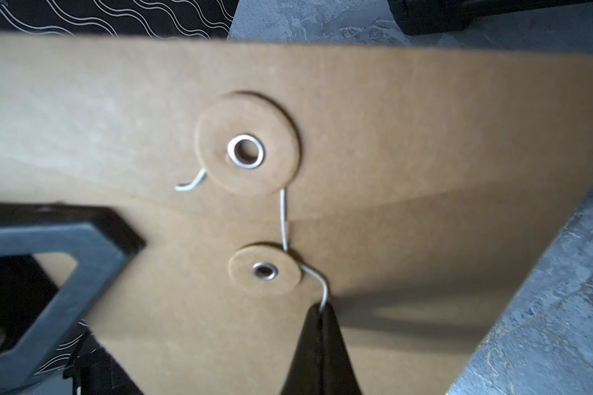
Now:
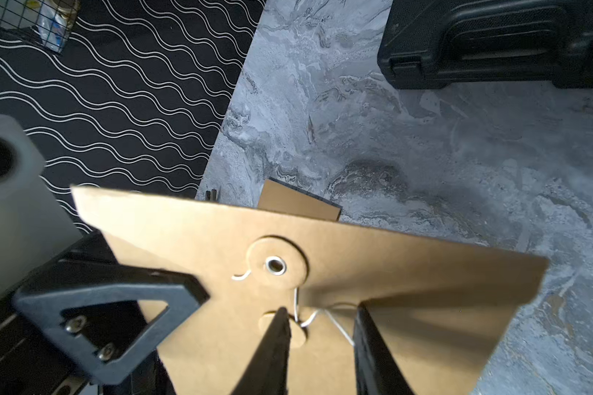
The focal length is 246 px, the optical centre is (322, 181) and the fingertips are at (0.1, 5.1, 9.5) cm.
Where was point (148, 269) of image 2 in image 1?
[34, 205]
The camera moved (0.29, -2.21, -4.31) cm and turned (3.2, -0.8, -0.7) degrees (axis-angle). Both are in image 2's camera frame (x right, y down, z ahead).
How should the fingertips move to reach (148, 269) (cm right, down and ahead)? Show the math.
Same point in image 1: (34, 205)
Lens distortion: small
With the camera's turn undone = (34, 205) rotated by (-3.2, 0.8, 0.7) degrees = (40, 215)
Parallax in x = 40 - 148 = -108 px
Pixels from centre = 40 - 322 = -282 px
Depth = (focal length * move right - pixels from centre * move ahead) / parallax = (246 * 0.29 - (-282) * (-4.31)) / (-108) = (71.34 - 1215.42) / (-108) = -1144.08 / (-108) = 10.6 cm
Right of the camera ≈ -7.5 cm
Down from the camera ≈ 3.6 cm
From the fingertips = (right, down, depth) - fingertips = (-7.5, 3.6, 10.6) - (0.1, 5.1, 9.5) = (-7.6, -1.5, 1.1) cm
Between the fingers? no
